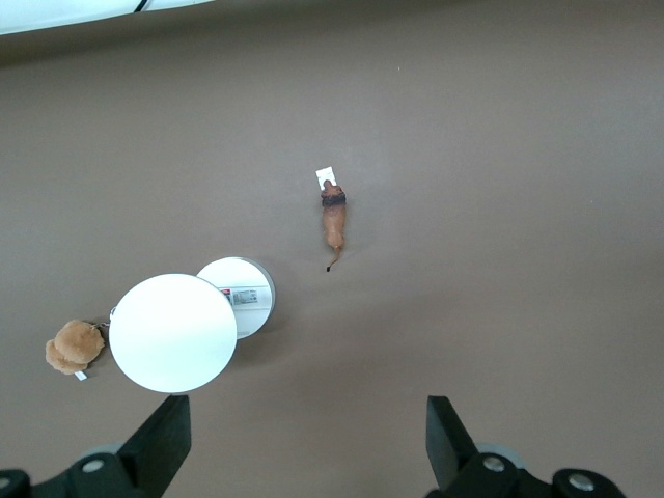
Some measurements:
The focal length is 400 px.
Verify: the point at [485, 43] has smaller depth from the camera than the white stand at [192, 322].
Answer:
No.
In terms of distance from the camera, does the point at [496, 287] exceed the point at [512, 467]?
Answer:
Yes.
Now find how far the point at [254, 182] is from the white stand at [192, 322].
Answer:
27.2 centimetres.
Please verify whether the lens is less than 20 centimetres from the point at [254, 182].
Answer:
No.
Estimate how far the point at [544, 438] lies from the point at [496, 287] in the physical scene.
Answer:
25.2 centimetres.
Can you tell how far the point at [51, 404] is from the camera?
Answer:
60.9 centimetres.
